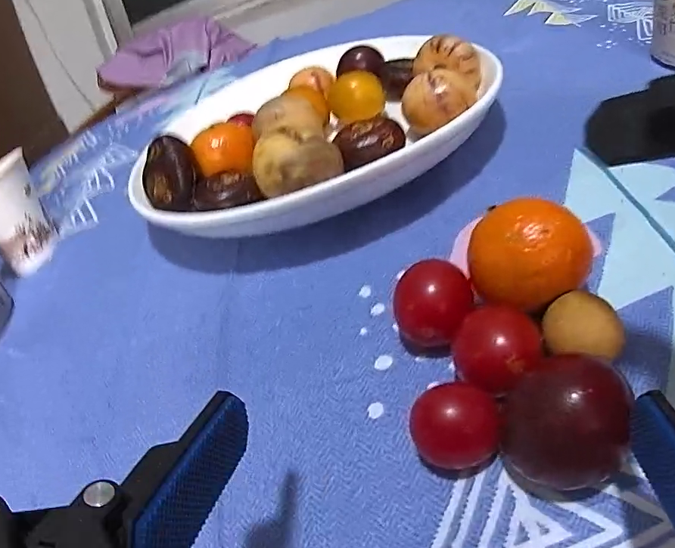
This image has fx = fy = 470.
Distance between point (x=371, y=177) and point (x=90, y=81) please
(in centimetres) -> It's about 142.4 cm.
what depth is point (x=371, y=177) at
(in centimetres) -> Its depth is about 19.7 cm.
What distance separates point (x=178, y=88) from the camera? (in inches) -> I'd estimate 21.3 in.
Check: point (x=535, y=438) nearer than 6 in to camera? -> Yes.
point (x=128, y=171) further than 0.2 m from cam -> Yes.
